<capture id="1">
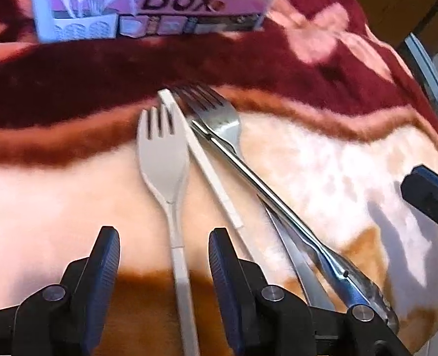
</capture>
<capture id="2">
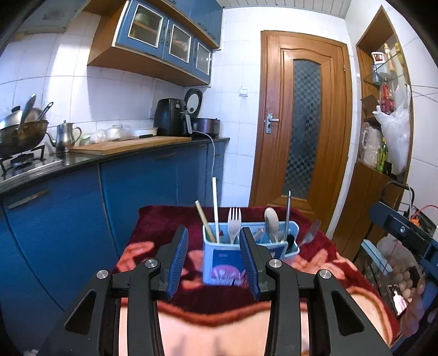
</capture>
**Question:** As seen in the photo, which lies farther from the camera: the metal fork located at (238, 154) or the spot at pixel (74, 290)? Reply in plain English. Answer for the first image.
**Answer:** From the camera's viewpoint, the farther of the metal fork located at (238, 154) and the spot at pixel (74, 290) is the metal fork located at (238, 154).

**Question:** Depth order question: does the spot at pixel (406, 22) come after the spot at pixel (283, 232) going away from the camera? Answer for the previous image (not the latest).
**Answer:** Yes

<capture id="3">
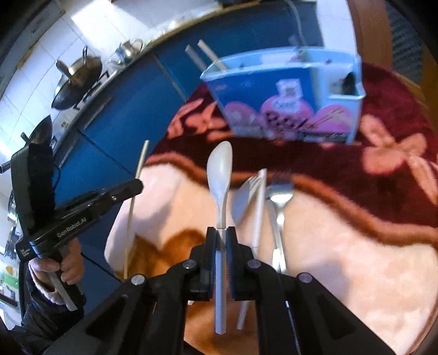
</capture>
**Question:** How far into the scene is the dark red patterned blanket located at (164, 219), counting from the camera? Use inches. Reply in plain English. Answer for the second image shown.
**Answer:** The dark red patterned blanket located at (164, 219) sits 19.7 inches from the camera.

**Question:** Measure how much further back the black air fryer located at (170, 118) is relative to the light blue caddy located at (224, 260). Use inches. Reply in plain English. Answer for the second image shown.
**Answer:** The extra depth of the black air fryer located at (170, 118) over the light blue caddy located at (224, 260) is 31.5 inches.

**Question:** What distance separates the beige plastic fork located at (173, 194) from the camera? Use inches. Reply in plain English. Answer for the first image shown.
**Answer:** The z-distance from the camera to the beige plastic fork located at (173, 194) is 5.9 inches.

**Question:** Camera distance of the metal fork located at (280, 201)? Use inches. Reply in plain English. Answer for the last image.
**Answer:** The distance between the lens and the metal fork located at (280, 201) is 6.5 inches.

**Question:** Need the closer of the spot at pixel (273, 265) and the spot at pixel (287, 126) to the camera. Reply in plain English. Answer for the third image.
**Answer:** When the spot at pixel (273, 265) and the spot at pixel (287, 126) are compared by distance to the camera, the closer is the spot at pixel (273, 265).

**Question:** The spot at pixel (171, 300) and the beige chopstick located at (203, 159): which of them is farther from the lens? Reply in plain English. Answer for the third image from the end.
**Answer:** Depth comparison of the spot at pixel (171, 300) and the beige chopstick located at (203, 159): the farther is the beige chopstick located at (203, 159).

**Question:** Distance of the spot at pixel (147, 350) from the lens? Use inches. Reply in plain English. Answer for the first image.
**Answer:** In camera coordinates, the spot at pixel (147, 350) has a depth of 4.9 inches.

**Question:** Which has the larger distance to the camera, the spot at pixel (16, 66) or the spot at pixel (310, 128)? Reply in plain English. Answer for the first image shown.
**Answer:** Between the spot at pixel (16, 66) and the spot at pixel (310, 128), the greater distance from the camera belongs to the spot at pixel (310, 128).

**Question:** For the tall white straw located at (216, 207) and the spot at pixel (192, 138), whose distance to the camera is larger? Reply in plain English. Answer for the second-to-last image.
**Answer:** Between the tall white straw located at (216, 207) and the spot at pixel (192, 138), the greater distance from the camera belongs to the spot at pixel (192, 138).

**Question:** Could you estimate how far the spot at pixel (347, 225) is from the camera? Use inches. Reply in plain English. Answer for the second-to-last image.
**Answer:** The range from the camera to the spot at pixel (347, 225) is 39.6 inches.

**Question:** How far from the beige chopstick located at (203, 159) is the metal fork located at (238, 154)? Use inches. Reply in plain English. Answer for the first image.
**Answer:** Taking depth into account, the metal fork located at (238, 154) and the beige chopstick located at (203, 159) are 0.9 inches apart.

